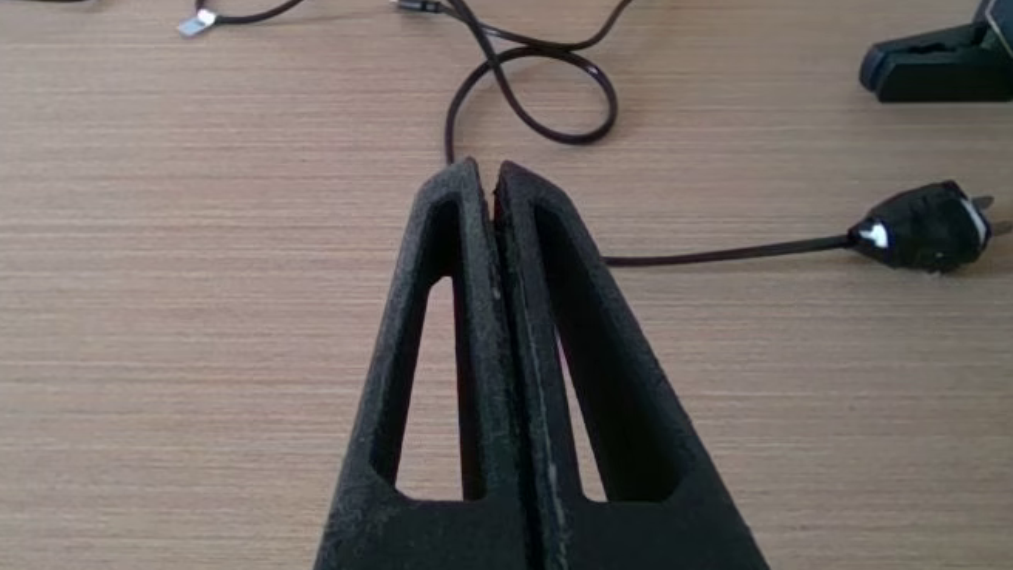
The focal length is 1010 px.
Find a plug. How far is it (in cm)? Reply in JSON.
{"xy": [927, 230], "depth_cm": 35.3}
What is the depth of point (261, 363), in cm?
33.5
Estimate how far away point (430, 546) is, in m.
0.08
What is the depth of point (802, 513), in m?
0.29
